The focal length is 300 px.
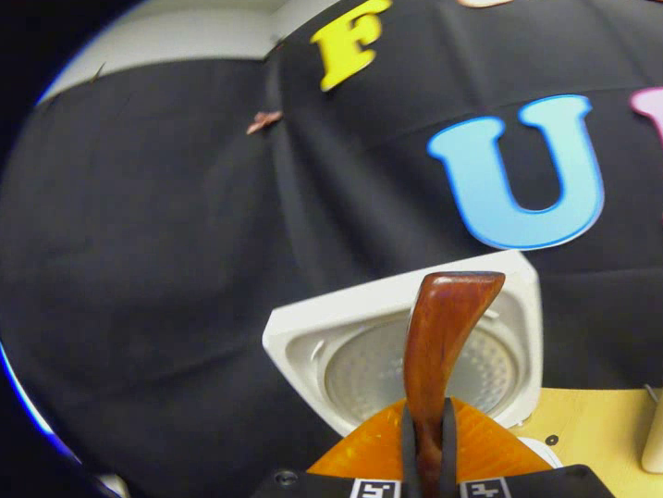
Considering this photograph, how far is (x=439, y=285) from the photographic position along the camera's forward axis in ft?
0.29

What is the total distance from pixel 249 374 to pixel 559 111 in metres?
1.03

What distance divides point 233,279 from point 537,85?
82.9 centimetres

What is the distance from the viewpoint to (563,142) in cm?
37.9

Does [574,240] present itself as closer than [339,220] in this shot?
Yes

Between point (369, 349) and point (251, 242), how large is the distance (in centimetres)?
63.3

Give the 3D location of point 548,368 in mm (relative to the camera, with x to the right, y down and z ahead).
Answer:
(469, 312, 478)

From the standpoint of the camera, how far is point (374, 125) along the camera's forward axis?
0.63 metres

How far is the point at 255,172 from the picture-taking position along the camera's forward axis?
0.83m

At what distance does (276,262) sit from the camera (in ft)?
2.72

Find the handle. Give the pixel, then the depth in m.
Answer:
(439, 344), 0.090 m

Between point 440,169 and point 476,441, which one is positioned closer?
point 476,441

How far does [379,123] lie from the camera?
622 mm

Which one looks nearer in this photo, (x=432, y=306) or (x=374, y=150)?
(x=432, y=306)

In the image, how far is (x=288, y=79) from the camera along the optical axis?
82.3 cm

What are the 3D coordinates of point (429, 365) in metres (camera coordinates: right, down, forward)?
(0.032, 0.046, 0.092)

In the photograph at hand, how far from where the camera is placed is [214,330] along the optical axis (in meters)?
0.76

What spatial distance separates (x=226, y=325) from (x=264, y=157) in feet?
1.80
